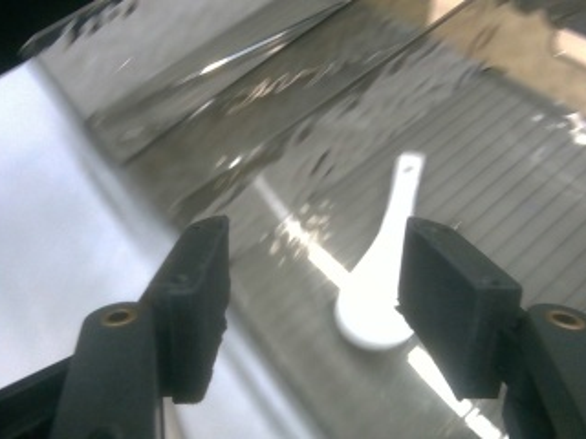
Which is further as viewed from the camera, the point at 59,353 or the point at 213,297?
the point at 59,353

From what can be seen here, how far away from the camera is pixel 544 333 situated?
0.062 meters

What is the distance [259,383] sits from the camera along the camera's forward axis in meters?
0.214

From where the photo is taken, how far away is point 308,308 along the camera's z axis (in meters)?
0.230

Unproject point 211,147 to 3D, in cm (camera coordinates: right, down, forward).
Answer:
(-6.2, -5.4, 29.8)

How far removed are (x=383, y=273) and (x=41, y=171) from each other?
0.915 ft

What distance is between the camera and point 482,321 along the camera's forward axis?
0.070 m

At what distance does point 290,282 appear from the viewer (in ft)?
0.783

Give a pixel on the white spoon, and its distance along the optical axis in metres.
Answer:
[381, 275], 0.216 metres

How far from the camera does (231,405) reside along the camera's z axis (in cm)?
21.0

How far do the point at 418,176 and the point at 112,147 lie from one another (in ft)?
0.768

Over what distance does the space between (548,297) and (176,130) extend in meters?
0.272

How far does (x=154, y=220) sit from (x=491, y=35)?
285 mm

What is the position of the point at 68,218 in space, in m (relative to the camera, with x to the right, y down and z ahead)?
(-0.165, -0.001, 0.286)

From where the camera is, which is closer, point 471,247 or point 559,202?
point 471,247

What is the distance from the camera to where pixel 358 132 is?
0.285 m

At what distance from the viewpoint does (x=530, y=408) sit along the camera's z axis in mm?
63

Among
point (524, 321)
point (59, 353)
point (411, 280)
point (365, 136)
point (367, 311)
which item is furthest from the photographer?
point (365, 136)
